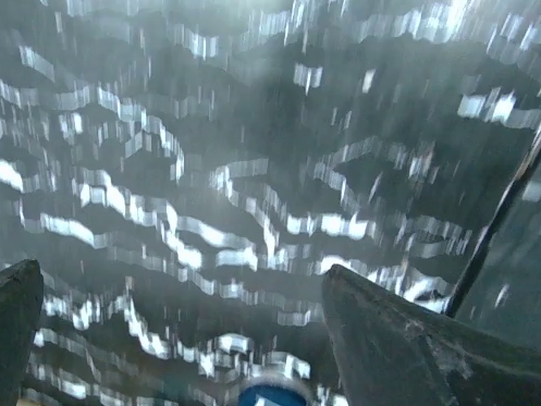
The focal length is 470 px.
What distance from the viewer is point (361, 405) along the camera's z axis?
0.120 metres

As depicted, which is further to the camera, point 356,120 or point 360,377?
point 356,120

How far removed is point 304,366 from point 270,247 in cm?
11.6

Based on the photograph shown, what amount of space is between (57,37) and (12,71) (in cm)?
4.7

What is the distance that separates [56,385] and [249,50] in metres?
0.392

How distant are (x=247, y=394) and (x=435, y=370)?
337 millimetres

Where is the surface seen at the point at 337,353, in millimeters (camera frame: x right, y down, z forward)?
(18, 42, 136)

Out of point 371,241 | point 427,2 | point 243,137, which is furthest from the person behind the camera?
point 371,241

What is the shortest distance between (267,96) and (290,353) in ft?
0.695

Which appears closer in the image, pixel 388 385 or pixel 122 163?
pixel 388 385

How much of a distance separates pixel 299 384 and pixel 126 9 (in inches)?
12.68

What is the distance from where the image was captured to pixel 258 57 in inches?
11.39

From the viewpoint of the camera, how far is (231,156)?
0.320m

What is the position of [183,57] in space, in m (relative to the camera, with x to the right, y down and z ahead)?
(-0.055, -0.092, 0.293)

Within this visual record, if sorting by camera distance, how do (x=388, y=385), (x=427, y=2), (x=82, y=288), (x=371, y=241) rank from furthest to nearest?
(x=82, y=288) → (x=371, y=241) → (x=427, y=2) → (x=388, y=385)

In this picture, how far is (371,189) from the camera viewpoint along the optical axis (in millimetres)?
319

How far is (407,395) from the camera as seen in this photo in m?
0.096

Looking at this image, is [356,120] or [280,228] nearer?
[356,120]

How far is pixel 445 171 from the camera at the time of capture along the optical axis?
309 mm

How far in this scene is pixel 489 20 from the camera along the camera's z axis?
0.269 metres

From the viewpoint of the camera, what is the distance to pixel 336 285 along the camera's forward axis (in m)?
0.139

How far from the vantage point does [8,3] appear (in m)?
0.288

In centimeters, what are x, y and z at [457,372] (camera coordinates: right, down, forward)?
(2.9, 2.7, 8.0)
